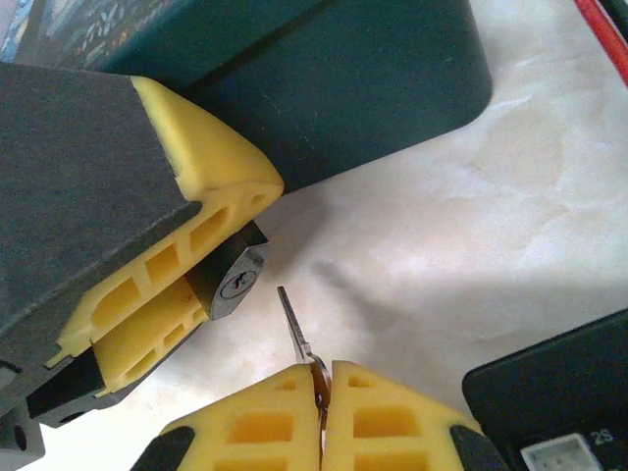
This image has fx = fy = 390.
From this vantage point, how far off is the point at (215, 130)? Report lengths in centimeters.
Depth: 8.7 centimeters.
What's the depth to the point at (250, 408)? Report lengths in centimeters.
I'd say 7.1 centimeters.
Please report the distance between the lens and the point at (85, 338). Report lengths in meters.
I'd estimate 0.069 meters.
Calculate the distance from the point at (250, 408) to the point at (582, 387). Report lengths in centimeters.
That's roughly 5.9 centimeters.
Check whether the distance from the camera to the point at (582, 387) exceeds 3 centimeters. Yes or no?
yes
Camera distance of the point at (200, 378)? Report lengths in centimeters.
About 14.2 centimeters.
